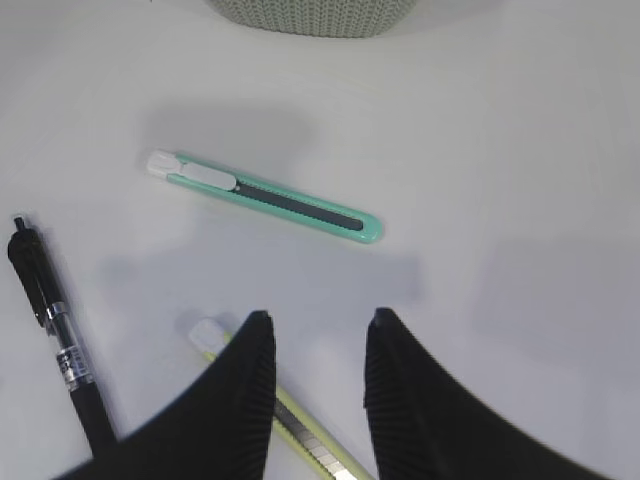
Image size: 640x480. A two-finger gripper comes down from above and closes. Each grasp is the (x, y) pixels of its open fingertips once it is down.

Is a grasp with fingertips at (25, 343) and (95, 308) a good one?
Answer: Yes

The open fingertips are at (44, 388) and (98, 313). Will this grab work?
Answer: No

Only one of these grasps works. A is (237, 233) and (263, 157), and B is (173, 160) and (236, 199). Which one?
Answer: A

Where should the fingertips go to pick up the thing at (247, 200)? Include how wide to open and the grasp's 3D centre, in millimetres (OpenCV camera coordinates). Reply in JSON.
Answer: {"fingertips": [[253, 231], [277, 168]], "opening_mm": 38, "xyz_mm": [-30, -12, 265]}

